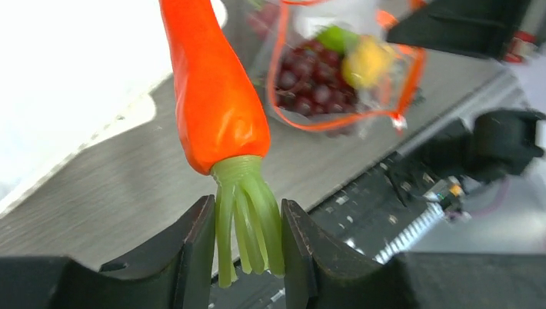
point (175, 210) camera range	35.9 cm
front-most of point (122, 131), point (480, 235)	point (122, 131)
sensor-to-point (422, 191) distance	51.5 cm
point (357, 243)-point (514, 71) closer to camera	point (357, 243)
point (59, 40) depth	32.8 cm
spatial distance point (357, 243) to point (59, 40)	43.1 cm
